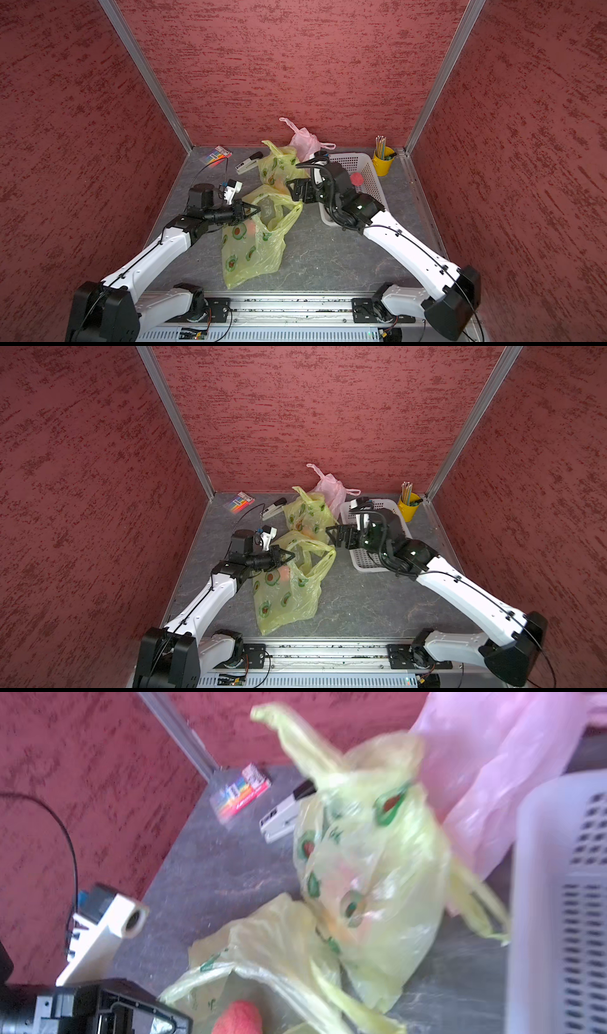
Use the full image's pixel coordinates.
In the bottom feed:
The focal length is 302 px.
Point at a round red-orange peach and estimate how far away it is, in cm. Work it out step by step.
Location: (237, 1032)
Edges: (211, 1031), (262, 1031)
Size in pixels = 262 − 211 = 51 px
Physical size ≈ 6.3 cm
Distance from the camera = focal length × physical size ÷ size in pixels = 302 × 6.3 ÷ 51 = 37.3 cm
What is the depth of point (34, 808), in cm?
55.3
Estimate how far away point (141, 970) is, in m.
0.585
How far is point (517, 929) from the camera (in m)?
0.239
